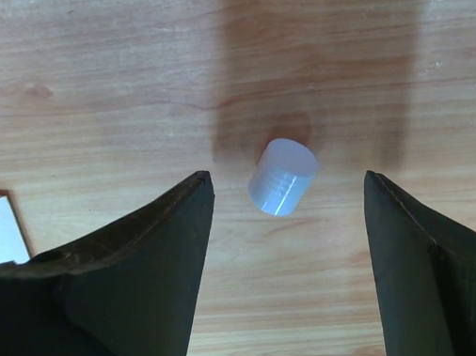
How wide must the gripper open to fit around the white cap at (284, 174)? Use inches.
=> Looks like 0.7 inches.
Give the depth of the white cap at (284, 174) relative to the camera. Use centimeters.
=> The white cap at (284, 174) sits about 13.6 centimeters away.
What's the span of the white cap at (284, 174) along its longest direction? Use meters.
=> I'd put the white cap at (284, 174) at 0.027 meters.
